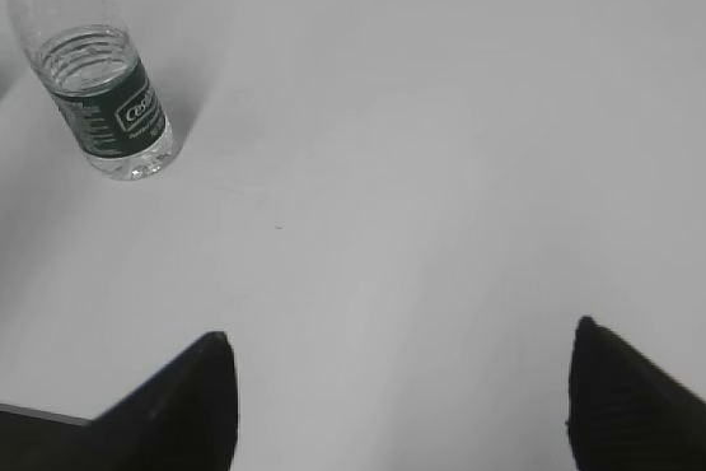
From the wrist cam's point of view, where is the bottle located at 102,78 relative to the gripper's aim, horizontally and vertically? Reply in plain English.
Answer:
The move is 6.7 inches left and 0.3 inches up.
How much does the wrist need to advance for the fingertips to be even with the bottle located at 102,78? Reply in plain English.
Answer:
Around 10.8 inches forward.
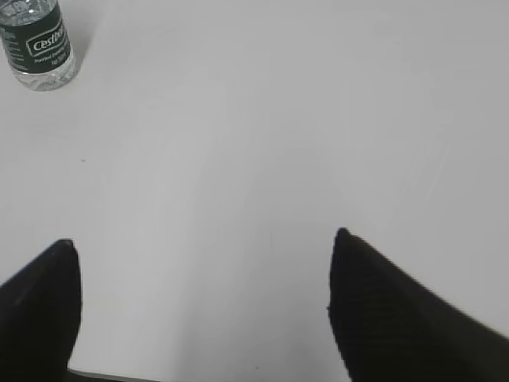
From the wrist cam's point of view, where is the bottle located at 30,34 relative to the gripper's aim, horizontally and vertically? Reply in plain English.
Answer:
The move is 5.5 inches left and 0.5 inches up.
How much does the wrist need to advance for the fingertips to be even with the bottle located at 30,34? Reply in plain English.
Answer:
Around 12.0 inches forward.
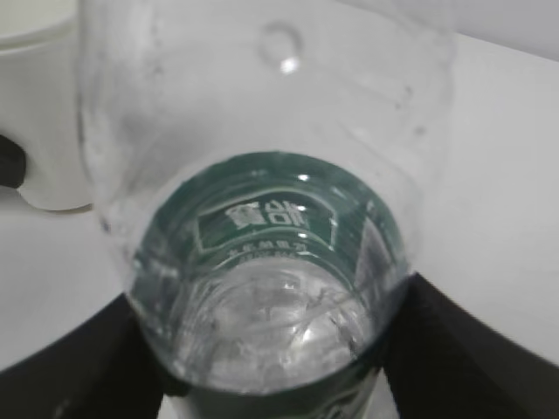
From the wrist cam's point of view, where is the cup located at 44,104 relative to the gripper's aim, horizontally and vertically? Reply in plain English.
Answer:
The move is 3.5 inches left and 1.4 inches up.
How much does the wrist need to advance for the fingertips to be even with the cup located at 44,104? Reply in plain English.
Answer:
Around 2.7 inches forward.
